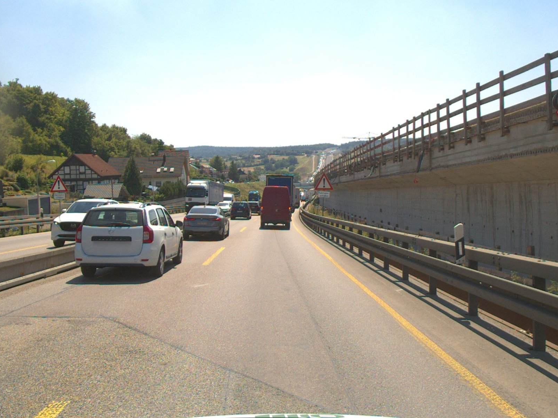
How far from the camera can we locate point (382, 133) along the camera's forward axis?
1219 inches

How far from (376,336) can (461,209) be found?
16605mm

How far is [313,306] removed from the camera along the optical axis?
857 centimetres

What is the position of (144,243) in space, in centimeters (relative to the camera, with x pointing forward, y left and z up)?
(1096, 262, -64)

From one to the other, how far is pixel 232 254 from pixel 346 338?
36.4 feet

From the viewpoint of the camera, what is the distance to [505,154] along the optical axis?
52.1 feet

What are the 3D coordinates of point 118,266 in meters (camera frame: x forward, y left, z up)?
(10.64, 3.04, -1.04)

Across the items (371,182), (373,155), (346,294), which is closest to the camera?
(346,294)

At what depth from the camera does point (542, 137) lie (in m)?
13.8

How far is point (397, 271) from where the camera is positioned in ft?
45.5

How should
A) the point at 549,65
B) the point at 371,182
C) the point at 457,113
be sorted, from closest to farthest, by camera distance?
the point at 549,65 → the point at 457,113 → the point at 371,182

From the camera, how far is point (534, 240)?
16.5 m

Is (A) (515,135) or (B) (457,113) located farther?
(B) (457,113)

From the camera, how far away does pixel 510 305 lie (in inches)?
249

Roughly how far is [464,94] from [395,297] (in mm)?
10804

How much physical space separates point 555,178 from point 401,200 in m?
16.6

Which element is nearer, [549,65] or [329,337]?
[329,337]

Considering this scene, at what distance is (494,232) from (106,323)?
15342mm

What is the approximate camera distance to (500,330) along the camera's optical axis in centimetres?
715

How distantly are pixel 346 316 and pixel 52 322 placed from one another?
12.8ft

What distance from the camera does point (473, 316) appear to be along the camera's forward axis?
8055 mm

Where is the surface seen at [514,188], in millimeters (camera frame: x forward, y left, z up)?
(17630, -7316, 593)
